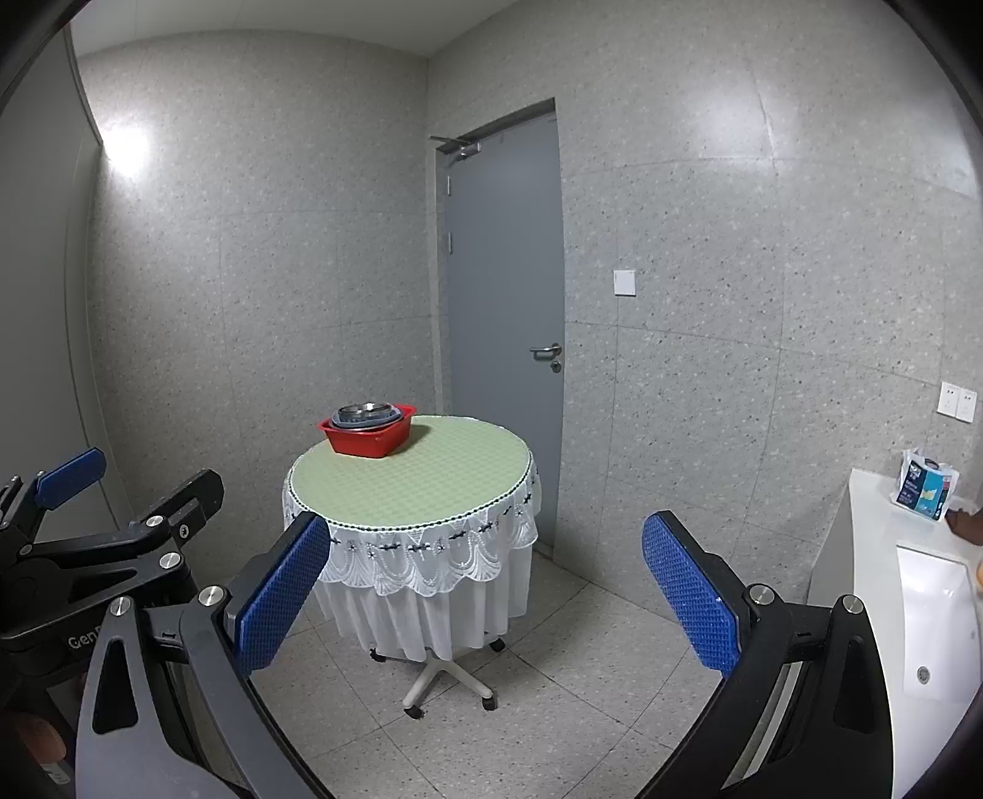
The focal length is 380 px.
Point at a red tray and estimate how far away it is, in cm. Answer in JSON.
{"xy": [380, 442], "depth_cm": 83.4}
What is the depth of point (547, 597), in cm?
141.2
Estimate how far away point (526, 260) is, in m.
1.406
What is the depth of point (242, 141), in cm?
102.1
